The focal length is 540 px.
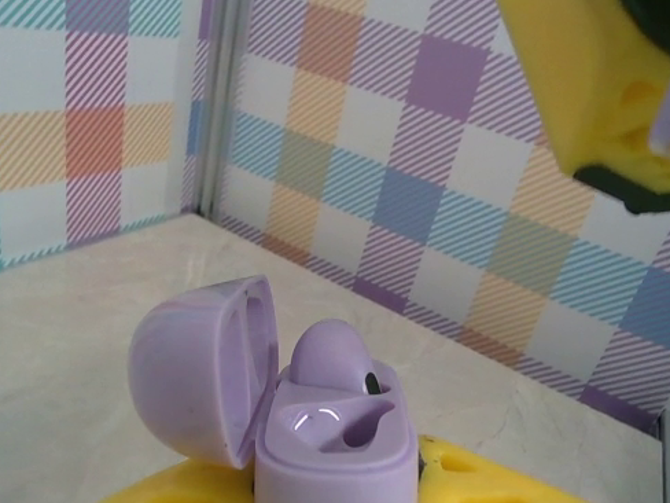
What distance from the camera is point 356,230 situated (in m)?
0.811

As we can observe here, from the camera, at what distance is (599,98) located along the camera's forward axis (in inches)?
2.76

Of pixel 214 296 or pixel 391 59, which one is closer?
pixel 214 296

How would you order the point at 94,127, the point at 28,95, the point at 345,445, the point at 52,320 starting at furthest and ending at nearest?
the point at 94,127
the point at 28,95
the point at 52,320
the point at 345,445

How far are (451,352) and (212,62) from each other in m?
0.544

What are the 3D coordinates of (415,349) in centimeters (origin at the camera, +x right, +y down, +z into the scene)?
(9.8, 11.9, 65.2)

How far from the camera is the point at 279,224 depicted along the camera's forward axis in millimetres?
878

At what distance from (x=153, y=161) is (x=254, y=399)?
78.3 centimetres

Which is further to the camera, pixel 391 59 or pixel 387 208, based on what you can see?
pixel 387 208

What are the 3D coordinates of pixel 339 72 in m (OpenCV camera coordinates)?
(0.007, -0.249, 0.757)

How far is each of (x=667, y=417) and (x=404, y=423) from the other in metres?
0.720

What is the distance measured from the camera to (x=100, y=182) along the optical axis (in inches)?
28.57

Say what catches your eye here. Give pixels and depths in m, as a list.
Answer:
- purple charging case (331, 500): 0.057 m

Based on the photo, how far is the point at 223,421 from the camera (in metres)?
0.061

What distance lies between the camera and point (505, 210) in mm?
693

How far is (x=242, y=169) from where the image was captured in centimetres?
88.4

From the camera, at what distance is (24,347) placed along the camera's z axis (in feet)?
1.646

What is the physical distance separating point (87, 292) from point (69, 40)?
0.286 m
